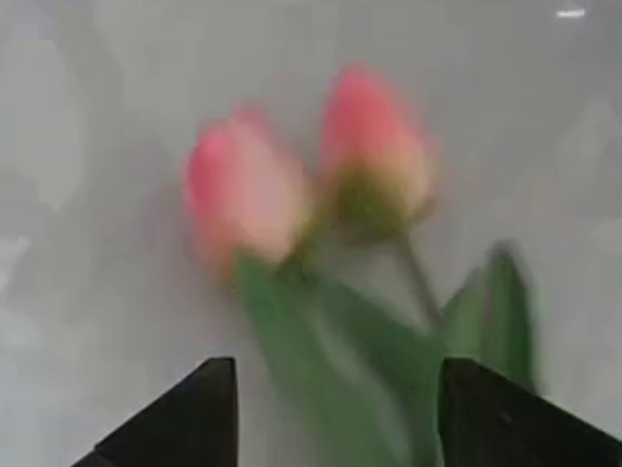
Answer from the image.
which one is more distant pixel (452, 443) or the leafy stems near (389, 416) The leafy stems near (389, 416)
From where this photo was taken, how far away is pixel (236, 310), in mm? 197mm
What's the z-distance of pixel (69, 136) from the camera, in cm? 21.1cm
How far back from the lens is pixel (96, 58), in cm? 22.5cm
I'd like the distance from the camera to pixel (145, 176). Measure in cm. 21.0cm
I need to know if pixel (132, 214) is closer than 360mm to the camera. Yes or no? Yes
